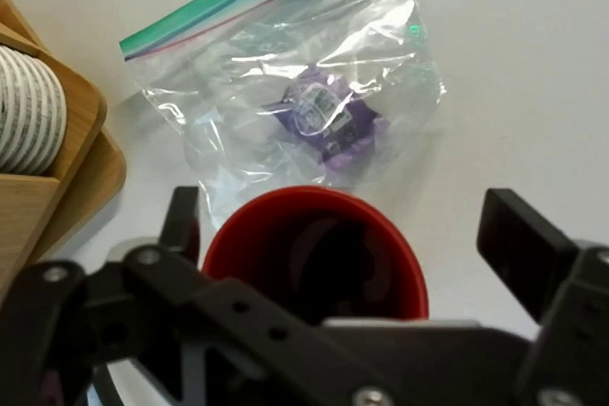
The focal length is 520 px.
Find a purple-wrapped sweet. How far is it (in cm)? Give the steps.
Location: (322, 111)
Opposite edges: (293, 82), (365, 153)
Span in pixels = √((365 − 293)² + (153 − 82)²) = 101 px
Physical span ≈ 5.9 cm
Depth = focal length × physical span / span in pixels = 520 × 5.9 / 101 = 30.4 cm
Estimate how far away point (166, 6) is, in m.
0.357
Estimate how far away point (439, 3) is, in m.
0.301
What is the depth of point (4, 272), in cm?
33.4
